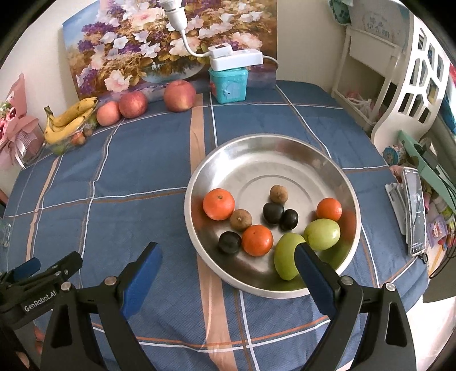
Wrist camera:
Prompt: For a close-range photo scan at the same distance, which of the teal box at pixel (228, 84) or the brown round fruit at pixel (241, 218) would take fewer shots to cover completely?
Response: The brown round fruit.

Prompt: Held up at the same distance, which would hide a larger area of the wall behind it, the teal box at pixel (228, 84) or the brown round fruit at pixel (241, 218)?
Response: The teal box.

